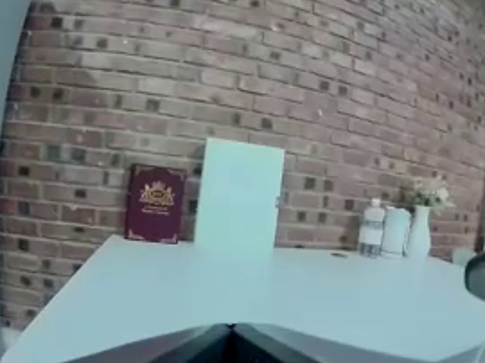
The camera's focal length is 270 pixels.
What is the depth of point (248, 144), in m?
0.76
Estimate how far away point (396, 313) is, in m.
0.43
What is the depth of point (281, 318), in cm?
40.3
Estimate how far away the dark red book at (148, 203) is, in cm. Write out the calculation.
True span ≈ 15.5 cm
Edges: (127, 201), (182, 207)
Span in pixels = √((182 − 127)² + (207 − 201)²) = 55 px
Depth = focal length × true span / span in pixels = 270 × 15.5 / 55 = 76.1 cm
